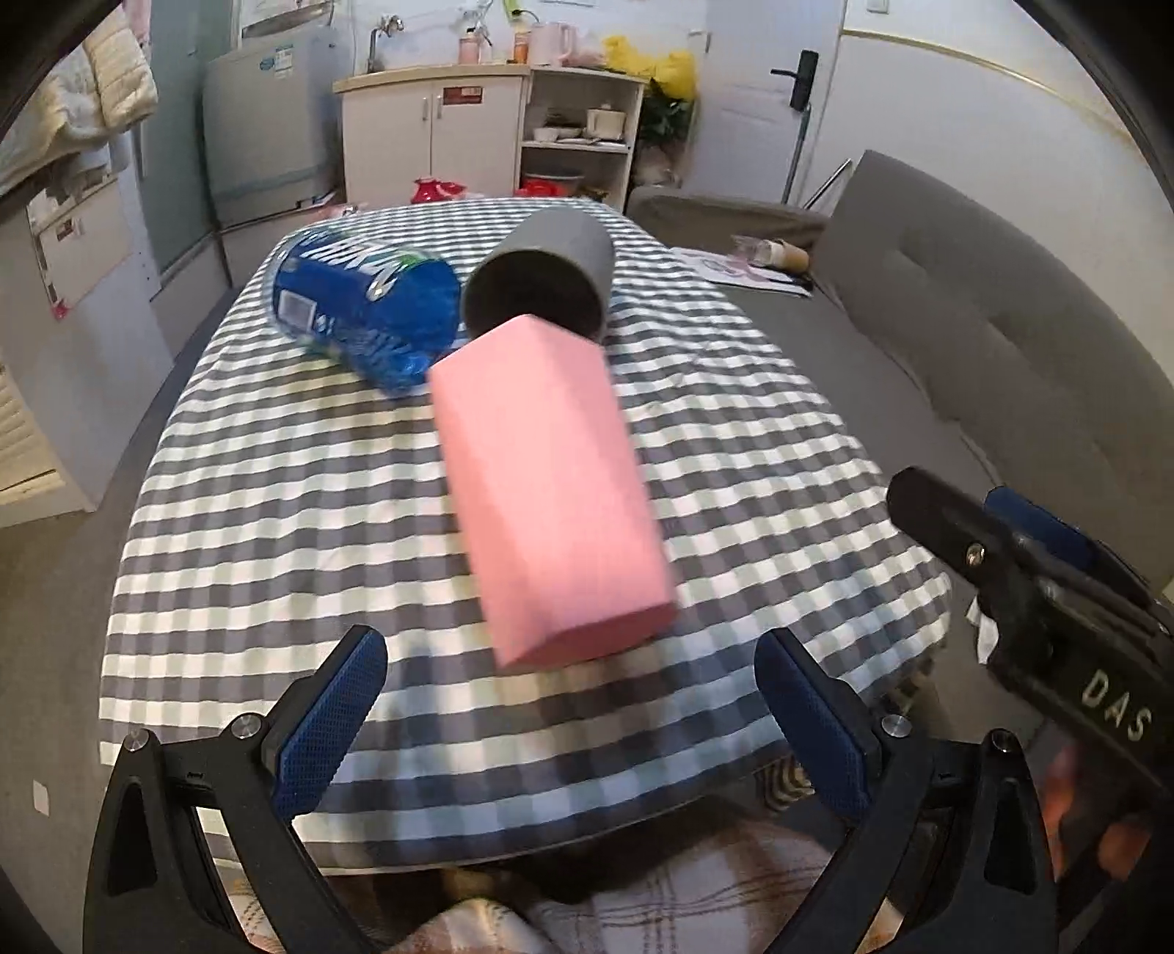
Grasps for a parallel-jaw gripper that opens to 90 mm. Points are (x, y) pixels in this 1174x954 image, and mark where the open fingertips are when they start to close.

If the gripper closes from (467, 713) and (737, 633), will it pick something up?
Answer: No

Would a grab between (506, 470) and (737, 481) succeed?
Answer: No

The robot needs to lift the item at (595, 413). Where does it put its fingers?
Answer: [[414, 512], [658, 481]]

